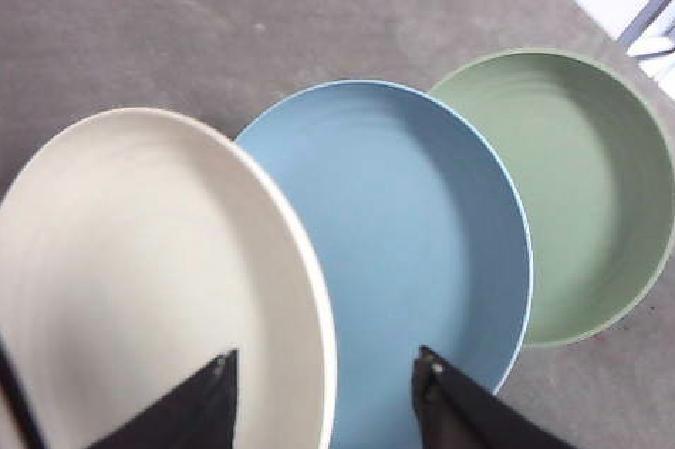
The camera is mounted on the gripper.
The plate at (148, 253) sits 29.2 centimetres from the camera.
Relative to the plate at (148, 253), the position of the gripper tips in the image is lower.
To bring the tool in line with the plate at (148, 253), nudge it left.
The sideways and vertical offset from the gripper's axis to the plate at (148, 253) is 8.2 centimetres left and 3.7 centimetres down.
